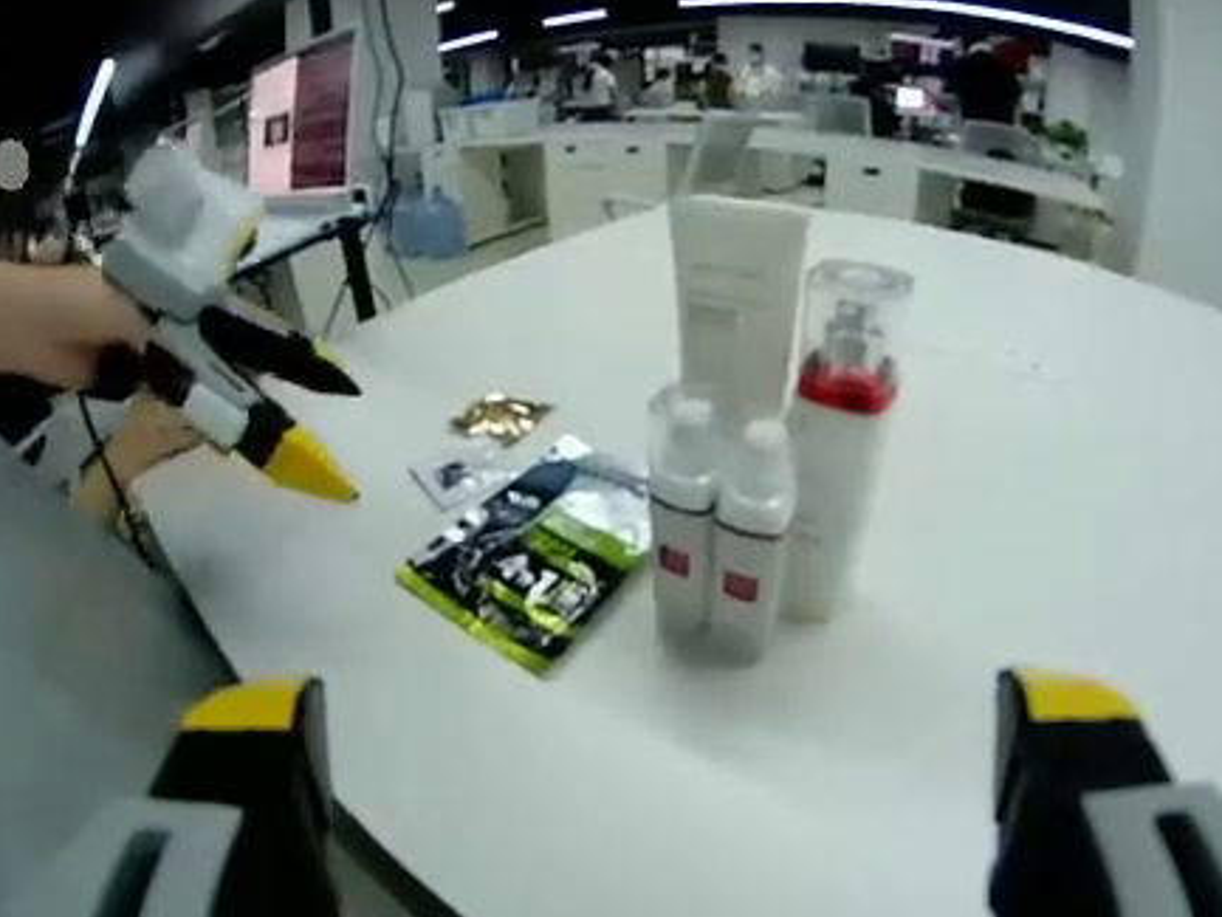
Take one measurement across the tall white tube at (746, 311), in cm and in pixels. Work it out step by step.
Actual span ~ 4.9 cm
Edge pixels: (678, 311), (797, 311)
Span in pixels = 797 - 678 = 119 px
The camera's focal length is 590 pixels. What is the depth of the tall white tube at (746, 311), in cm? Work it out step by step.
Distance = focal length * actual span / span in pixels = 590 * 4.9 / 119 = 24.3 cm
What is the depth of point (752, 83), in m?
4.772
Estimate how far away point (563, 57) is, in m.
4.839
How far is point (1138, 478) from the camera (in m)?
0.340
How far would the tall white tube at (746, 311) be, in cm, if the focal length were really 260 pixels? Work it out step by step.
Distance = focal length * actual span / span in pixels = 260 * 4.9 / 119 = 10.7 cm
